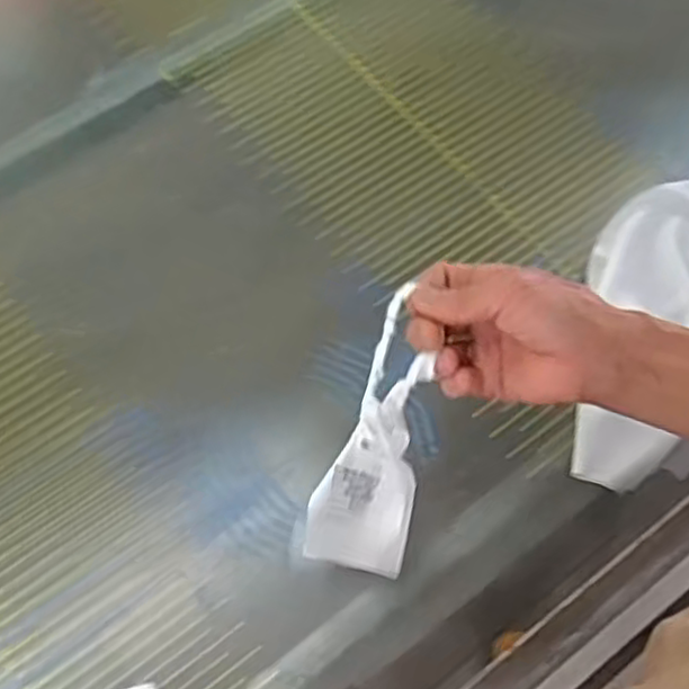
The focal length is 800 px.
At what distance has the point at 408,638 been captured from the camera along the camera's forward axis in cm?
51.6

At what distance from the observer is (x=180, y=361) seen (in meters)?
0.619

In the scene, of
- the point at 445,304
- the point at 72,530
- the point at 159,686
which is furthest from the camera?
the point at 72,530

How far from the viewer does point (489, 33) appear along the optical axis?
75.0cm

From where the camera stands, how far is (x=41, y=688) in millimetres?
508

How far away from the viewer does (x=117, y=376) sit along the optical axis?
2.009 feet

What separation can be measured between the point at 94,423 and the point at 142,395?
4.0 cm

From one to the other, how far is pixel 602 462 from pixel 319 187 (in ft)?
1.063

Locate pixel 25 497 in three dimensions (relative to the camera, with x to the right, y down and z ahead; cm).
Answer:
(-22.8, 11.0, 57.4)

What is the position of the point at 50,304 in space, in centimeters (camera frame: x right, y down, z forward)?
(-22.8, -2.9, 63.8)

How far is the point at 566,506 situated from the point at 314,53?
0.461 metres

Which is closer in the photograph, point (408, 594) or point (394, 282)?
point (408, 594)

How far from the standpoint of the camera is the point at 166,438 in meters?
0.590

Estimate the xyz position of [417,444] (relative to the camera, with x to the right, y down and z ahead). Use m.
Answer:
(0.053, 0.074, 0.578)

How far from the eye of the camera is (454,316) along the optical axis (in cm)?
45.6

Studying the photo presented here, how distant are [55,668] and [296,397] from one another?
0.814 feet

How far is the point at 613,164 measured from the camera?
2.278 ft

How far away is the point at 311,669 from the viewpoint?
512mm

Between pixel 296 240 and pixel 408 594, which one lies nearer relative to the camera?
pixel 408 594

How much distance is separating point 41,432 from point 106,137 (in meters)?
0.267

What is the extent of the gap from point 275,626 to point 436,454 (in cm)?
16.6

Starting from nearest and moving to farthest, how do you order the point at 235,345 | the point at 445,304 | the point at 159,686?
the point at 445,304
the point at 159,686
the point at 235,345
